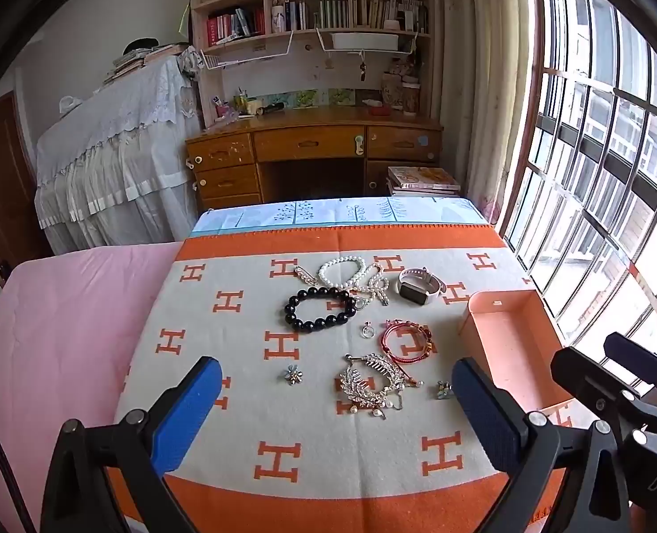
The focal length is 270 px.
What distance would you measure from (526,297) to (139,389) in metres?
0.576

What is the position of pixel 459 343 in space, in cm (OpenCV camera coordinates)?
(17.5, 10.0, 32.3)

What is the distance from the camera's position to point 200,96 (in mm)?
1156

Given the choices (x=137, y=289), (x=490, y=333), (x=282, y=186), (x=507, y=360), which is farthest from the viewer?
(x=282, y=186)

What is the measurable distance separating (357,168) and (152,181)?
41.52 inches

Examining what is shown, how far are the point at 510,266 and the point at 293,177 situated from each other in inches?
50.82

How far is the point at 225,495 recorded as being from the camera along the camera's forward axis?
194mm

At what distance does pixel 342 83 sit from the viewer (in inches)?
53.67

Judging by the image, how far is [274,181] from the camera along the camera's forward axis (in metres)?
1.393

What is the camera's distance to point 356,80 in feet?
4.401

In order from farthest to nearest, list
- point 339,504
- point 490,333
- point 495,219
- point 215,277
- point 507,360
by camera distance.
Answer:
1. point 495,219
2. point 215,277
3. point 490,333
4. point 507,360
5. point 339,504

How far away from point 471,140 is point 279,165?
0.986 m

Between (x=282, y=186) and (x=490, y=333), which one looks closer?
(x=490, y=333)

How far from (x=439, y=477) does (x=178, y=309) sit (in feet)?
1.430

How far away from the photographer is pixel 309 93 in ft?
4.620

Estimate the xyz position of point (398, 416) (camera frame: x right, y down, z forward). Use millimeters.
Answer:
(76, 163, 260)

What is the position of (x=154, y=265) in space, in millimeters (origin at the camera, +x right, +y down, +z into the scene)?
(-509, -11, 684)

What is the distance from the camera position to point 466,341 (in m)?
0.309

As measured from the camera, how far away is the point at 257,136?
1099mm

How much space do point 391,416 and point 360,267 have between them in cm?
24.5

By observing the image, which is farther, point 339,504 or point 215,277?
point 215,277

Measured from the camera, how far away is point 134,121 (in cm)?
99.3

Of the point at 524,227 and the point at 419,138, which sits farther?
the point at 419,138
